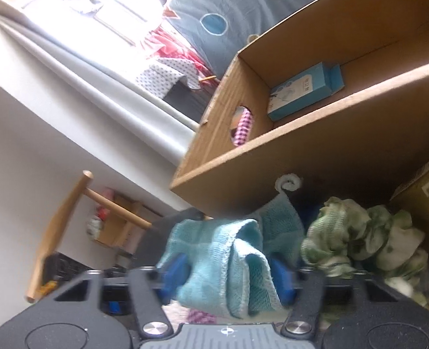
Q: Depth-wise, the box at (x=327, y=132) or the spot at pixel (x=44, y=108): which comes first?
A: The box at (x=327, y=132).
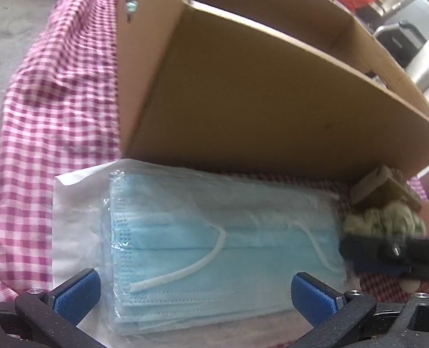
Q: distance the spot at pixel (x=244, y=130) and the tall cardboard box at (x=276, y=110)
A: Approximately 1.0 inches.
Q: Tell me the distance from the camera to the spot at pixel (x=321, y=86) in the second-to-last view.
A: Approximately 12.1 inches.
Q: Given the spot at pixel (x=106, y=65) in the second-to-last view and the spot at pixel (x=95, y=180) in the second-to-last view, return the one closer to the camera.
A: The spot at pixel (x=106, y=65) in the second-to-last view.
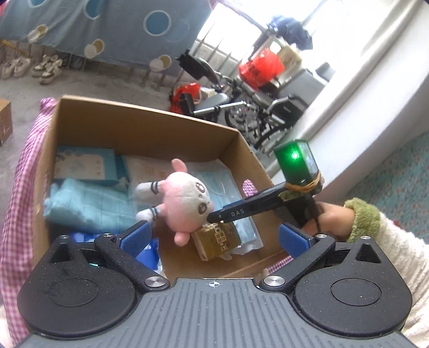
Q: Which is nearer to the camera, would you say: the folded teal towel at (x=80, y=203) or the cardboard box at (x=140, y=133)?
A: The folded teal towel.
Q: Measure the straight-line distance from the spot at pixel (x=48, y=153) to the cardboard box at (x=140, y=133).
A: Approximately 6.6 inches.
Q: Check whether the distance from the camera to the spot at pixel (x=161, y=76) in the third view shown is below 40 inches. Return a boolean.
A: False
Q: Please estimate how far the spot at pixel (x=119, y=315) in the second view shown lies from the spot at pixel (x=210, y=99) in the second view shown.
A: Approximately 4.8 inches.
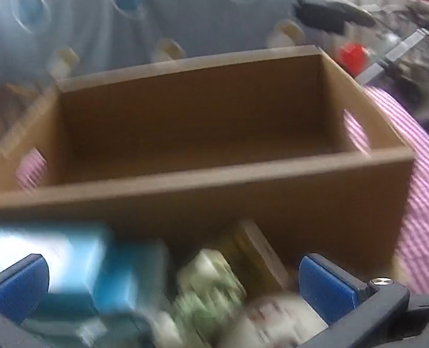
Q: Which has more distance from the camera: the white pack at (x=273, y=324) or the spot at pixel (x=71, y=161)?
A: The spot at pixel (x=71, y=161).
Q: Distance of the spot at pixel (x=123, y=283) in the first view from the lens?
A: Approximately 3.1 inches.
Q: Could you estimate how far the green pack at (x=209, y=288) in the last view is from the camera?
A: Approximately 8.1 inches.
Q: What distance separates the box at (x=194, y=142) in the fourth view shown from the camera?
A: Approximately 21.2 inches.
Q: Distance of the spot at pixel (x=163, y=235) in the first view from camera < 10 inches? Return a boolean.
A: False
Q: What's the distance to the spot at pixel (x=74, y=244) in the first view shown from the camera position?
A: Approximately 49.9 inches.
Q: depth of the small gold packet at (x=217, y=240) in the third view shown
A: Approximately 11.5 inches.
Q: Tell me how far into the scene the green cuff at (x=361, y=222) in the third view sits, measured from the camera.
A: Approximately 9.0 inches.
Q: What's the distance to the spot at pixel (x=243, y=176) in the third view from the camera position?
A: Approximately 17.0 inches.
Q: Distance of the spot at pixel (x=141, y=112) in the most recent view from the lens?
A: Approximately 20.4 inches.
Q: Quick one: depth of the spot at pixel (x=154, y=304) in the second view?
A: Approximately 5.6 inches.
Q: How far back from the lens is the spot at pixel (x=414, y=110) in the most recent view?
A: Approximately 57.8 inches.
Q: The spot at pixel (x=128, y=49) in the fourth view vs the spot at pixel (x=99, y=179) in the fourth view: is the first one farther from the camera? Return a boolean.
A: True
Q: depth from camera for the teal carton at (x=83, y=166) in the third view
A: Approximately 10.5 inches.
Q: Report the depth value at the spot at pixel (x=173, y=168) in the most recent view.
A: Approximately 19.4 inches.
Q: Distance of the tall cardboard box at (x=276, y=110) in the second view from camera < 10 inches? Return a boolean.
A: True
